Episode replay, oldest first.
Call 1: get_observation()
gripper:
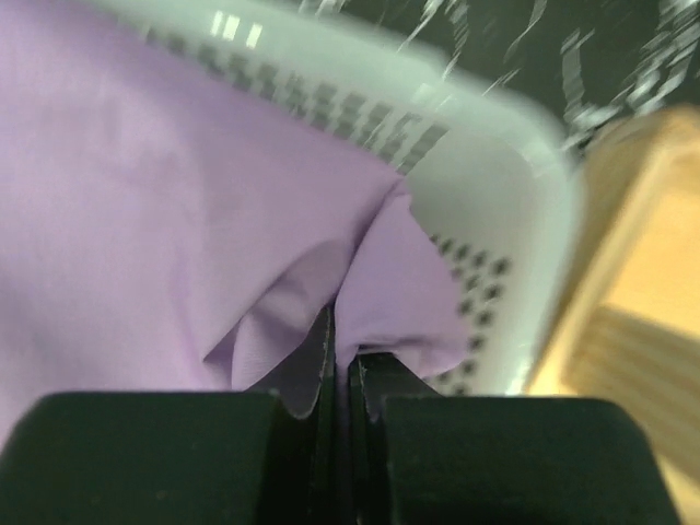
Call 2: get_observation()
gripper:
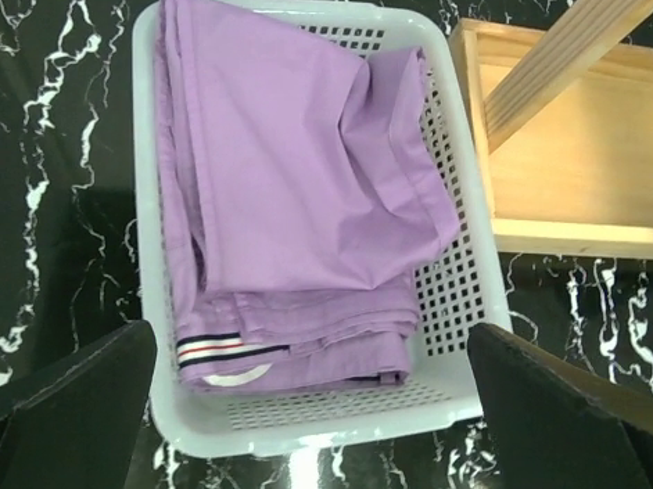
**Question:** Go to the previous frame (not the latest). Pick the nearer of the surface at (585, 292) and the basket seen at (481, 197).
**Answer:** basket seen at (481, 197)

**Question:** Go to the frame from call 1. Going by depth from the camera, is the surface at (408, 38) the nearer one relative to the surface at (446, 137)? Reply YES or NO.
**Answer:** NO

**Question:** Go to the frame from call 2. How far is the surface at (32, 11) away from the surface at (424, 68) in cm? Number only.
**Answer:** 37.4

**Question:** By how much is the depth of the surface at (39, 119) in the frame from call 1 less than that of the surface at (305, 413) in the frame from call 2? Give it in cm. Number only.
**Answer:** 25.6

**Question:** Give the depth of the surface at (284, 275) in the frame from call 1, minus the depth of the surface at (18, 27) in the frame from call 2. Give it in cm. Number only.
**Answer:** -36.4

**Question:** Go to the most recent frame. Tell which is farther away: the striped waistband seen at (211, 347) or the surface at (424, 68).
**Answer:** surface at (424, 68)

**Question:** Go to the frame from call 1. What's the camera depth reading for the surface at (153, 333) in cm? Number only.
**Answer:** 15.5

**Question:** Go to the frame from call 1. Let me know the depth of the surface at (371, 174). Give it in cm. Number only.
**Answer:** 14.5

